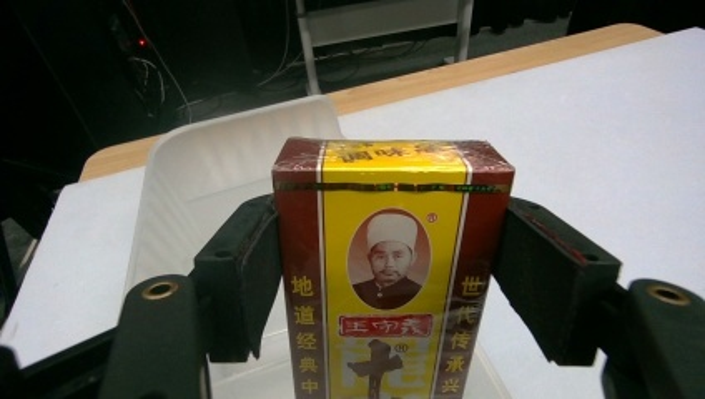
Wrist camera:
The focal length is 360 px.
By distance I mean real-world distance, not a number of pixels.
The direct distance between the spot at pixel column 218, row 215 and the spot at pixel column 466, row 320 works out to 0.19 m.
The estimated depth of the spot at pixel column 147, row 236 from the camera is 0.18 m.
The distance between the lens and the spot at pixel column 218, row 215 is 0.25 m.
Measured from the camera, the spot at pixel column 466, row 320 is 0.10 m away.
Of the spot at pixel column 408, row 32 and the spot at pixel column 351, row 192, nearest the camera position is the spot at pixel column 351, row 192.
